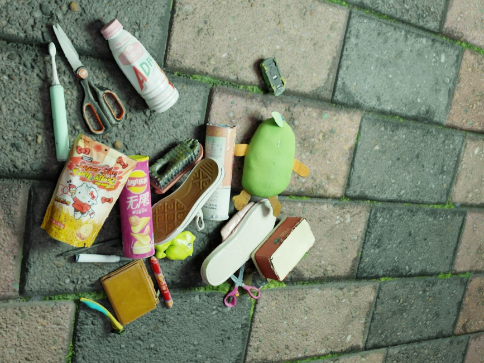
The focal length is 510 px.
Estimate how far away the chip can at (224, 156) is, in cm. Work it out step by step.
Edge pixels: (221, 123), (213, 220)
Physical size parallel to the image plane ≈ 22.2 cm
Apparent size = sqrt((221 - 213)^2 + (220 - 123)^2) = 97 px
Depth = focal length * physical size / apparent size = 510 * 22.2 / 97 = 116.7 cm
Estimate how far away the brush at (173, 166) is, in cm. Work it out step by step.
Edge pixels: (151, 185), (199, 142)
Physical size parallel to the image plane ≈ 14.3 cm
Apparent size = sqrt((199 - 151)^2 + (185 - 142)^2) = 64 px
Depth = focal length * physical size / apparent size = 510 * 14.3 / 64 = 114.0 cm
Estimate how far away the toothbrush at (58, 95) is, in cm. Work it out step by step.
Edge pixels: (52, 42), (64, 162)
Physical size parallel to the image plane ≈ 23.0 cm
Apparent size = sqrt((64 - 52)^2 + (162 - 42)^2) = 121 px
Depth = focal length * physical size / apparent size = 510 * 23.0 / 121 = 96.9 cm
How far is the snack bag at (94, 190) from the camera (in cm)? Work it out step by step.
Edge pixels: (107, 145), (61, 242)
Physical size parallel to the image plane ≈ 21.0 cm
Apparent size = sqrt((107 - 61)^2 + (242 - 145)^2) = 107 px
Depth = focal length * physical size / apparent size = 510 * 21.0 / 107 = 100.1 cm
